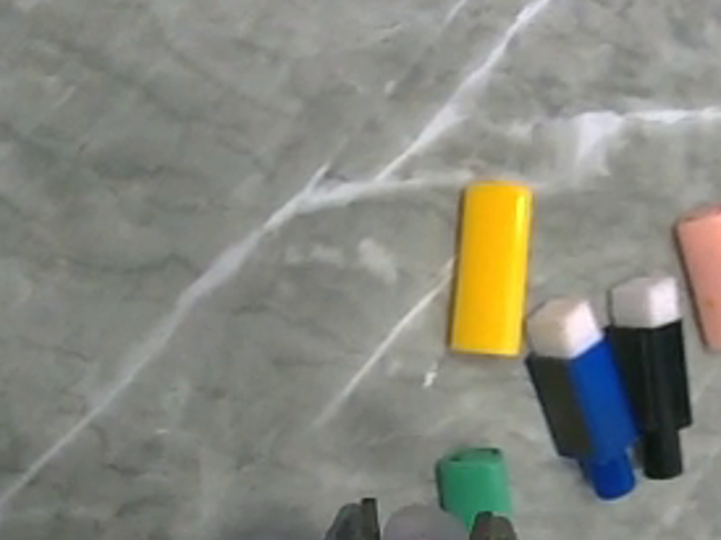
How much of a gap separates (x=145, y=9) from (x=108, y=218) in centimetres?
3.1

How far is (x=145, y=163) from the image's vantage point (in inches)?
6.26

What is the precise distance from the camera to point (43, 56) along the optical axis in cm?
15.2

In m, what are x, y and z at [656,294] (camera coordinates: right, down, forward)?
(0.059, 0.005, 0.200)

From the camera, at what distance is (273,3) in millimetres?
170

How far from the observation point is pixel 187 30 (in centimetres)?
16.3

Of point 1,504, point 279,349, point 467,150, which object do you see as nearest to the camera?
point 1,504

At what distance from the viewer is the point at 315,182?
0.173 metres

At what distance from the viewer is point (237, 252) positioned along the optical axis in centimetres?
16.6

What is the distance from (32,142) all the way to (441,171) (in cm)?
6.9

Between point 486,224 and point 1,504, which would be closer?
point 1,504

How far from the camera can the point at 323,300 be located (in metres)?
0.174

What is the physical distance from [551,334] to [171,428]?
72 mm

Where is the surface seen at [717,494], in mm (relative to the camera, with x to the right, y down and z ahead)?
(83, 52, 227)

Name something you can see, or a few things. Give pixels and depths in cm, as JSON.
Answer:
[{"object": "tabletop", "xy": [40, 171], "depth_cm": 15.1}]

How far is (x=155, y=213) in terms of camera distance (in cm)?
15.9

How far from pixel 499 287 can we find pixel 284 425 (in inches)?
1.78

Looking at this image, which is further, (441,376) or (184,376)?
(441,376)
